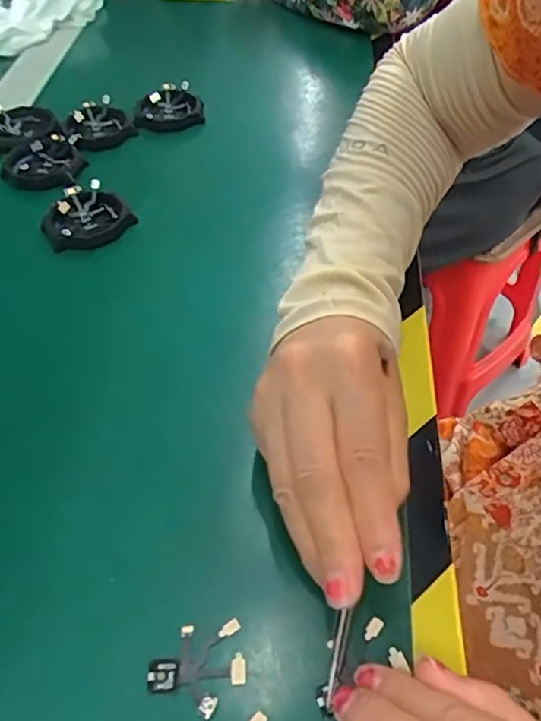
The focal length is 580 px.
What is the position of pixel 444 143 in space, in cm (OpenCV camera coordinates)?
(10.1, -12.6, 34.3)

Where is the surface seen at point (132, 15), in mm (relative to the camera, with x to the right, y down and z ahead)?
(-138, -346, 602)

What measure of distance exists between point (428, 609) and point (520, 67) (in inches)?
9.59

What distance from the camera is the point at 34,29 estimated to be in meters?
0.542

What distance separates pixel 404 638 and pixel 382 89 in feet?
0.977

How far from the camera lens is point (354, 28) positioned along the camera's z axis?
572 mm

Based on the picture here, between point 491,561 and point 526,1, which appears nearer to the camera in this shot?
point 526,1

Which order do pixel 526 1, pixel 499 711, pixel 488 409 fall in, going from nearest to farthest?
pixel 499 711 < pixel 526 1 < pixel 488 409

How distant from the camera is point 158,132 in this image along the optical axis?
451mm

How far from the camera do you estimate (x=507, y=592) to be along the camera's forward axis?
0.337 metres

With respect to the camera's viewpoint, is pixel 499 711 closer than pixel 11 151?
Yes

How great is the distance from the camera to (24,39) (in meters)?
0.536

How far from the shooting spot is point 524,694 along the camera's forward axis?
321 mm

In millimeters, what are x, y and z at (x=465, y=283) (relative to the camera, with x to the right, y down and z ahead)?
(309, -121, 925)

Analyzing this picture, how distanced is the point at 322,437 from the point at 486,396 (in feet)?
3.577

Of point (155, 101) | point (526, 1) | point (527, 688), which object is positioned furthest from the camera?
point (155, 101)

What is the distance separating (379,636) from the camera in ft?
0.711

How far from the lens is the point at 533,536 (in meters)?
0.337

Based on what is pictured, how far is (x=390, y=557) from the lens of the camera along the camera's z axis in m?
0.202

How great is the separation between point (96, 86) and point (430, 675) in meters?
0.571

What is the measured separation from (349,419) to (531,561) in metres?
0.199

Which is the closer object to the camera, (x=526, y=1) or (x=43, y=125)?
(x=526, y=1)
